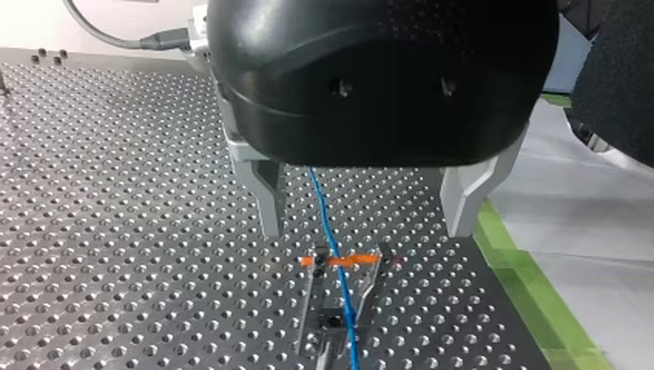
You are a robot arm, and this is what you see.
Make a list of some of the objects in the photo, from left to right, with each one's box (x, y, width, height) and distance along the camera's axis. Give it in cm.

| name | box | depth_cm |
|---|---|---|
| orange tape | [301, 254, 78, 13] | 18.9 |
| small black screw | [327, 316, 15, 12] | 21.3 |
| green tape | [475, 202, 136, 168] | 39.1 |
| green tape | [541, 94, 31, 14] | 87.6 |

